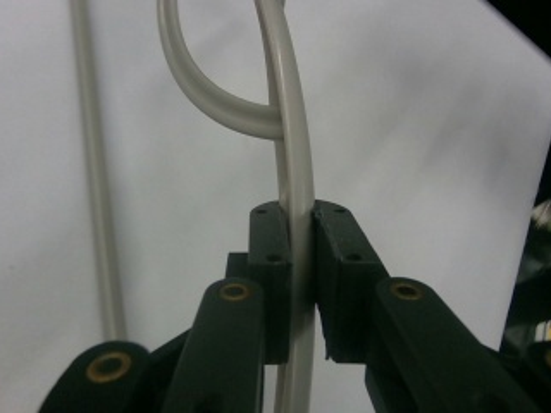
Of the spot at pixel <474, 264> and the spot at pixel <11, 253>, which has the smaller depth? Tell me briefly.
That would be the spot at pixel <11, 253>.
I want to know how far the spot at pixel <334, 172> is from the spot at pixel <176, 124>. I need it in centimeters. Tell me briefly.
Around 9.2cm, point to point.
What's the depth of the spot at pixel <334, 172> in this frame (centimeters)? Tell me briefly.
About 21.7cm from the camera.
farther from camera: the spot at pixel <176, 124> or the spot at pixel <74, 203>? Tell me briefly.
I'd go with the spot at pixel <176, 124>.
